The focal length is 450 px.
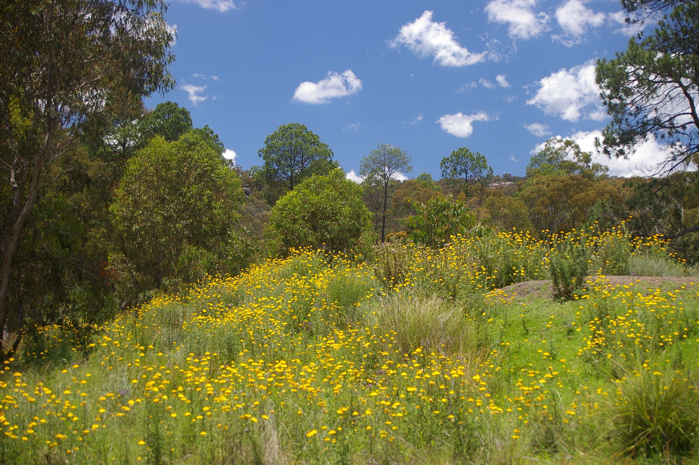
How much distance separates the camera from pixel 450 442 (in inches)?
129

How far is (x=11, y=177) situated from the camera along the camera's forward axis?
7.42 meters

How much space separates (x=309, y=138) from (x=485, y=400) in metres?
34.6

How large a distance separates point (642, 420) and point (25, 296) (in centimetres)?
885

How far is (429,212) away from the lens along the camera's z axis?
504 inches

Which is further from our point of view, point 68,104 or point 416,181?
point 416,181

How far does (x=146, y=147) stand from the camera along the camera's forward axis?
62.9 ft

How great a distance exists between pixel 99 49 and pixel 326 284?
19.9 ft

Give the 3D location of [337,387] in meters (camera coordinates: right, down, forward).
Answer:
(-0.10, 1.36, 3.92)

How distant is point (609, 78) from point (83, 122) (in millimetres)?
15324

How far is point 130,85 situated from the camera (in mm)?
8680

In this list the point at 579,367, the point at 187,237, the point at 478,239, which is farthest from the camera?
the point at 187,237

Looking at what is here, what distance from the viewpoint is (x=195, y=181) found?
1650 centimetres

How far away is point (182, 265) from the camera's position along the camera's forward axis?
15852 millimetres

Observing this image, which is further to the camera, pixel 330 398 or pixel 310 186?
pixel 310 186

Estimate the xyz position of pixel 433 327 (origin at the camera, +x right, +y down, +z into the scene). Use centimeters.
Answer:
(104, 117, 551)

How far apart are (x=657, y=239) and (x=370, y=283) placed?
7.31m

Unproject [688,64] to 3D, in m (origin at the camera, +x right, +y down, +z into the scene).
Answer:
(10.07, -4.98, 13.23)

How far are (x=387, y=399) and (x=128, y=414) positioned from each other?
7.49ft

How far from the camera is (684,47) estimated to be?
13.7m

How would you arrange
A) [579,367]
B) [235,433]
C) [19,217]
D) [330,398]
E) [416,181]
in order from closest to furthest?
1. [235,433]
2. [330,398]
3. [579,367]
4. [19,217]
5. [416,181]

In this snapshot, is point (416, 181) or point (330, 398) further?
point (416, 181)

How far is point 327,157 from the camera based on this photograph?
37344 mm
